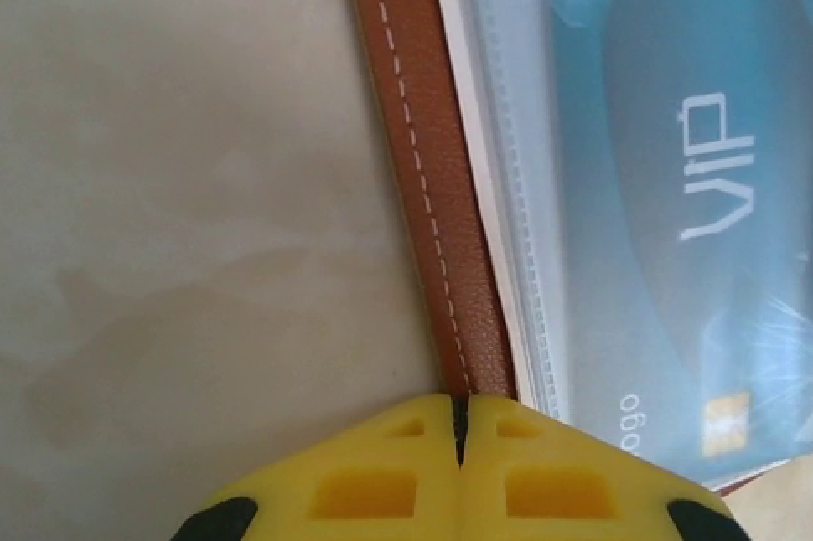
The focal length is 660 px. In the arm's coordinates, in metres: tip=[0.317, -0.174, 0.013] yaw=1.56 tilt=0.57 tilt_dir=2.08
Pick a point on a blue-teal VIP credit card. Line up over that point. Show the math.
Blue-teal VIP credit card: pixel (719, 149)
Where the gripper would land: (455, 422)
Gap right in the image ~ 0.033 m
Gap up in the image ~ 0.039 m
Image right, in the arm's axes = (cos(yaw), sin(yaw)) = (cos(1.56), sin(1.56)) = (0.011, 1.000)
Image up, in the arm's axes = (-sin(yaw), cos(yaw)) = (-1.000, 0.011)
Move = gap right * image right + gap up * image up = 0.033 * (0.011, 1.000) + 0.039 * (-1.000, 0.011) = (-0.039, 0.033) m
New position = tip + move = (0.317, -0.174) + (-0.039, 0.033) = (0.278, -0.141) m
Length of the move = sqrt((-0.039)**2 + 0.033**2) = 0.051 m
Lined up before moving (within 0.02 m)? 0.051 >= 0.02, so no
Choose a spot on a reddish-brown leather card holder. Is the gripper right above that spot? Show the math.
Reddish-brown leather card holder: pixel (409, 116)
Where the gripper would land: (455, 422)
Gap right in the image ~ -0.008 m
Gap up in the image ~ 0.045 m
Image right, in the arm's axes = (cos(yaw), sin(yaw)) = (cos(1.56), sin(1.56)) = (0.011, 1.000)
Image up, in the arm's axes = (-sin(yaw), cos(yaw)) = (-1.000, 0.011)
Move = gap right * image right + gap up * image up = -0.008 * (0.011, 1.000) + 0.045 * (-1.000, 0.011) = (-0.045, -0.008) m
New position = tip + move = (0.317, -0.174) + (-0.045, -0.008) = (0.272, -0.182) m
Length of the move = sqrt((-0.045)**2 + (-0.008)**2) = 0.046 m
Lined up (within 0.02 m)? 0.046 >= 0.02, so no
